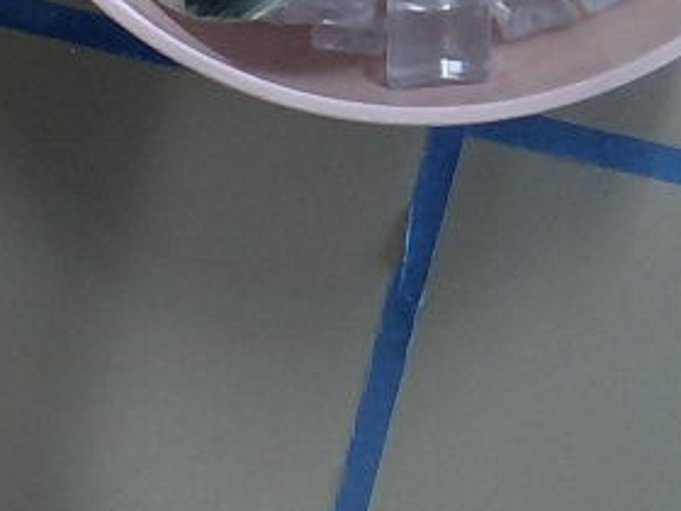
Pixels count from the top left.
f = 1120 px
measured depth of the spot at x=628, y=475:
342 millimetres
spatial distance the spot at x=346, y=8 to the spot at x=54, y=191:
102 millimetres
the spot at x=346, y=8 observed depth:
275 millimetres
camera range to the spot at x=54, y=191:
319 millimetres
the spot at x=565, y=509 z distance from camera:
340 millimetres
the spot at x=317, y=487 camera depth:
331 millimetres
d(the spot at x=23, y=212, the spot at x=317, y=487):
118 millimetres
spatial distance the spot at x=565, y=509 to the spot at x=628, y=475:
21 millimetres
